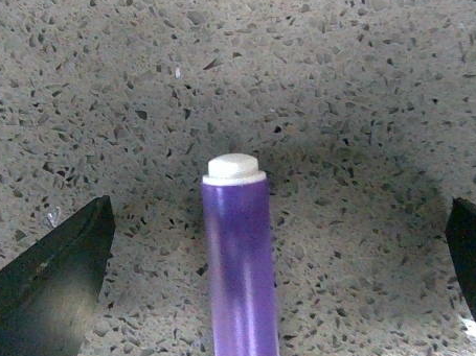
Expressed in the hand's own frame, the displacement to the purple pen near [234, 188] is 0.9cm to the left, 1.2cm up and 0.5cm back.
